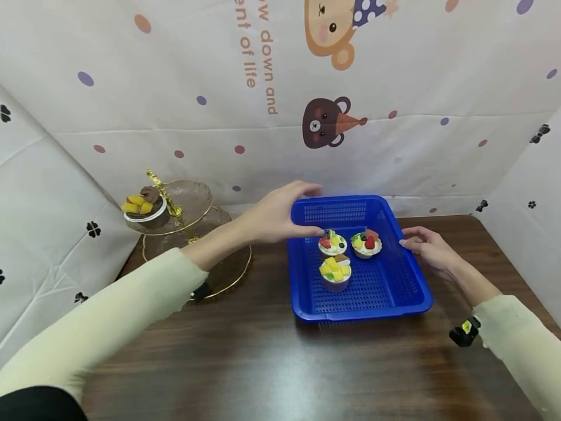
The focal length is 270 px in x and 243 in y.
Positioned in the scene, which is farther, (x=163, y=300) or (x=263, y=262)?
(x=263, y=262)

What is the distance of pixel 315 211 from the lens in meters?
0.728

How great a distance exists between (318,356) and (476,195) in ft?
2.036

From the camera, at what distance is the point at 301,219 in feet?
2.416

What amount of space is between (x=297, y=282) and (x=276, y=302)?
0.124 meters

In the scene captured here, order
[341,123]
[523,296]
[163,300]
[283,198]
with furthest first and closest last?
[523,296] → [341,123] → [283,198] → [163,300]

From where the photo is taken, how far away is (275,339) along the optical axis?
56.2 cm

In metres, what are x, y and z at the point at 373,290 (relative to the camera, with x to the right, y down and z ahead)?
(0.216, 0.207, 0.615)

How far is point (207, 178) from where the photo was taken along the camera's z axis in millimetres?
631

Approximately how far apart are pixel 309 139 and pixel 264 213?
0.739 feet

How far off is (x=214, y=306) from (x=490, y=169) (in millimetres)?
758

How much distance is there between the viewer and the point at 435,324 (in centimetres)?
56.1

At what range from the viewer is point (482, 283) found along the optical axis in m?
0.434

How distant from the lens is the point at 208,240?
38.4 centimetres

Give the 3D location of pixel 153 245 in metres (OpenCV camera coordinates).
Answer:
(-0.274, 0.085, 0.617)

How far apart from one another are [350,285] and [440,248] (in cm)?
22.2

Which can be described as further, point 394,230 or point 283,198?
point 394,230

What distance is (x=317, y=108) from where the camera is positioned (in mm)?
477

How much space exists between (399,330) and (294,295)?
249 millimetres

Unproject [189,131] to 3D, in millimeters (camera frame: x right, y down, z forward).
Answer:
(-165, -162, 512)

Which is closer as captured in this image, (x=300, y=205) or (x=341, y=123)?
(x=341, y=123)

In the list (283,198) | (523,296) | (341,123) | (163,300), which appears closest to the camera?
(163,300)

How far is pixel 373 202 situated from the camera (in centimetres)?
70.6
